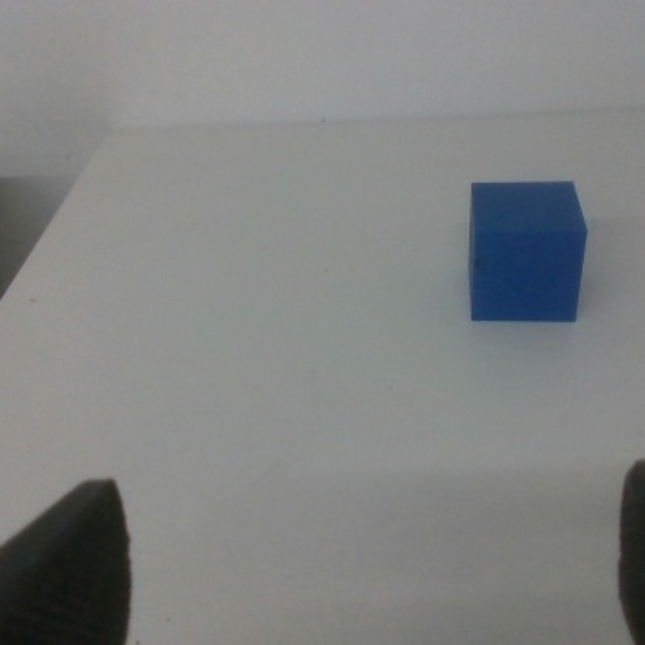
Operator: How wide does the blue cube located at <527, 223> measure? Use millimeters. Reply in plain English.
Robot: Looks like 48 millimeters.
